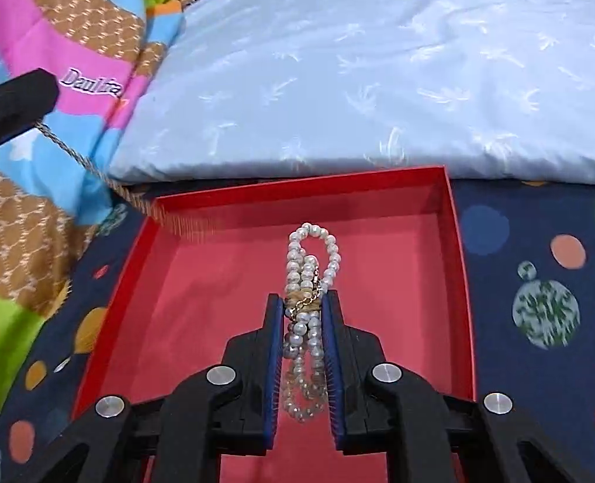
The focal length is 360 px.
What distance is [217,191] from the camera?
0.282m

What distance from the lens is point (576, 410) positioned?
5.97 inches

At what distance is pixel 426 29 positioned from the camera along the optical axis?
0.376 m

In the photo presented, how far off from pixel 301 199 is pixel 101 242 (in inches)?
9.85

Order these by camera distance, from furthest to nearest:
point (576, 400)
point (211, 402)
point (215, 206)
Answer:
point (215, 206) → point (576, 400) → point (211, 402)

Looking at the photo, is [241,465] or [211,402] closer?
[211,402]

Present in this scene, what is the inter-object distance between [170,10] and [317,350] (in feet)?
2.539

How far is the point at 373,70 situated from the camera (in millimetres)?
347

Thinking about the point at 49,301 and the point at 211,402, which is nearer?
the point at 211,402

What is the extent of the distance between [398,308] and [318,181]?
0.106 meters

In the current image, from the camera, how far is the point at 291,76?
38.2 centimetres

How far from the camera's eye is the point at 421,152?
26.5 centimetres

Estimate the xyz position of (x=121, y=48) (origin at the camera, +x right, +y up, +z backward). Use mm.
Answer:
(-286, 306, -474)

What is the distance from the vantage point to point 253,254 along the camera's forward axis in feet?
0.965

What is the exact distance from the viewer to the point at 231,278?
0.939 feet

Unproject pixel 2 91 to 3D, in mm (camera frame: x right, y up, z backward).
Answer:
(-100, 48, -83)

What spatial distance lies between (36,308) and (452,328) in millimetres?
406

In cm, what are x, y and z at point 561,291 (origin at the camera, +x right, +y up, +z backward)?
(17.9, -3.7, -19.8)

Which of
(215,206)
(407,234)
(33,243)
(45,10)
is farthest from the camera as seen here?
(45,10)

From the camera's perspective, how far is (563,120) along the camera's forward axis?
23.8cm

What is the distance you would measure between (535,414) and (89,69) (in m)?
0.655

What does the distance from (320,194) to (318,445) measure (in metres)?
0.175
